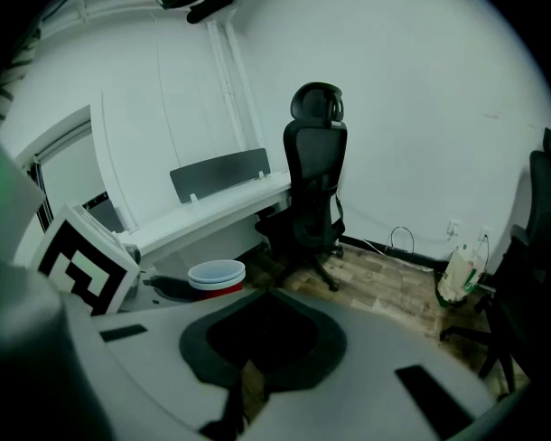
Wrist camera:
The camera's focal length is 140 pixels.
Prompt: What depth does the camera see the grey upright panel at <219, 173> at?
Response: 37.3 in

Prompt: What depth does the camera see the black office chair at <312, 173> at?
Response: 25.3 in

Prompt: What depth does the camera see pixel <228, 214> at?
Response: 19.2 in

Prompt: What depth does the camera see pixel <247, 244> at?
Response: 53.8 in

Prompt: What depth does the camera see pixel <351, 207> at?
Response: 43.1 in

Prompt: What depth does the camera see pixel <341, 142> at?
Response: 27.1 in

